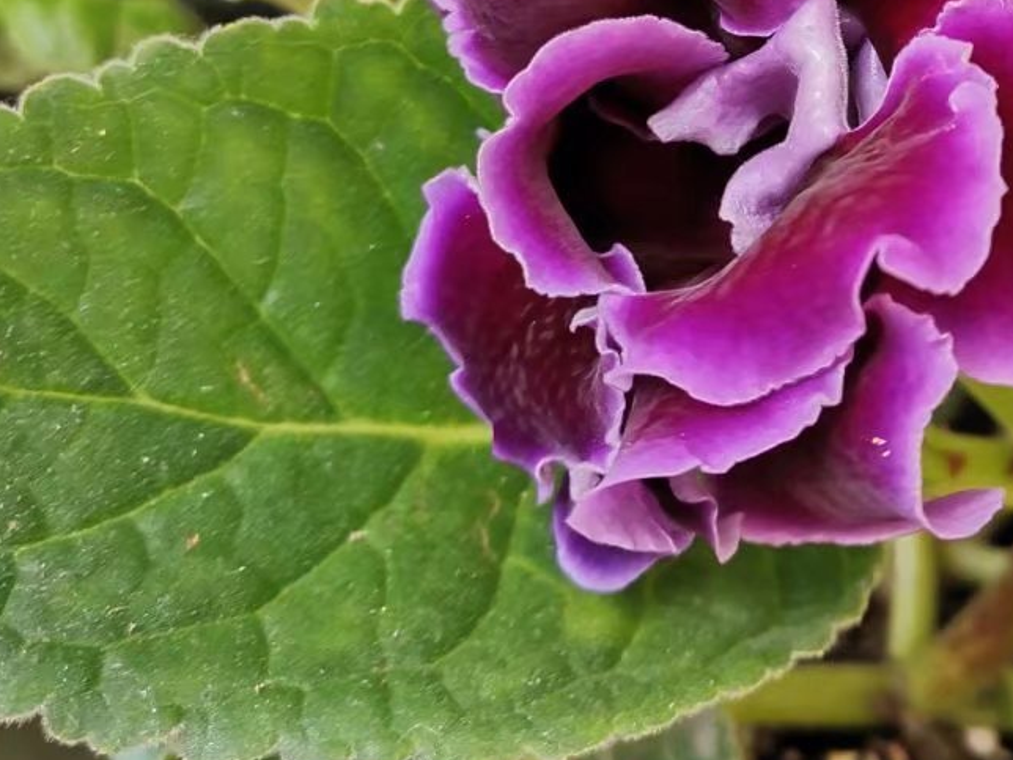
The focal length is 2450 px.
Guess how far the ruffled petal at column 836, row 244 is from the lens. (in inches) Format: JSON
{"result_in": 8}
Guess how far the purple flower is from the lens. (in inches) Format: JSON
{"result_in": 8}
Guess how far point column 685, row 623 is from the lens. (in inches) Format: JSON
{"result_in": 9}
